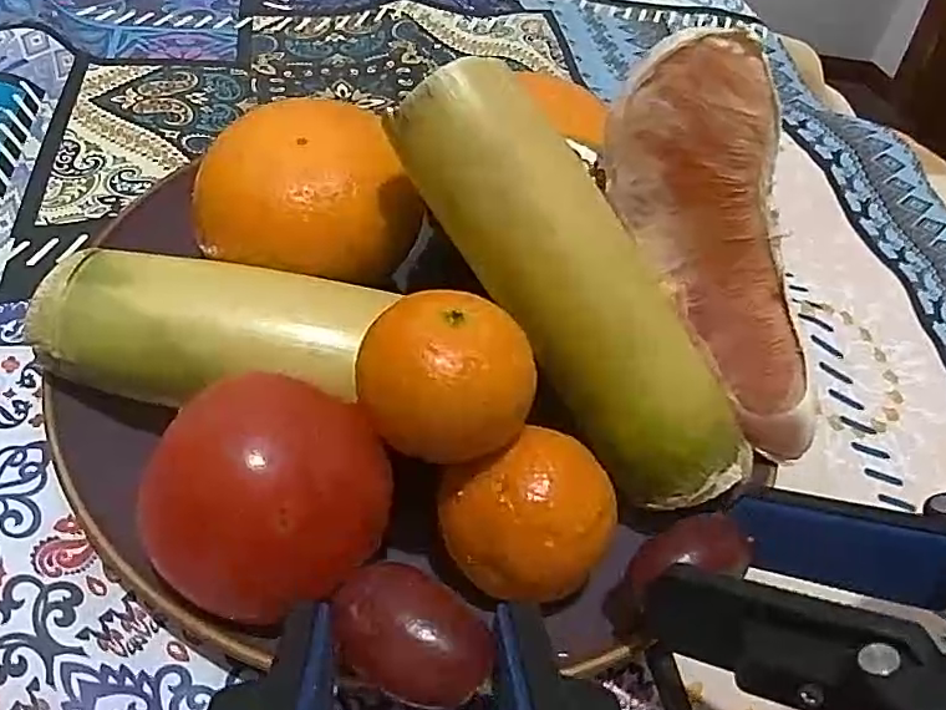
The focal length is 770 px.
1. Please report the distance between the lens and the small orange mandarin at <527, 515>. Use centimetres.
14.5cm
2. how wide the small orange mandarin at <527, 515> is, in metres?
0.035m
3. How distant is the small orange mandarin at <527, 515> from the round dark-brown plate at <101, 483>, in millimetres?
92mm
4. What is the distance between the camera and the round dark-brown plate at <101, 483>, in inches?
6.3in
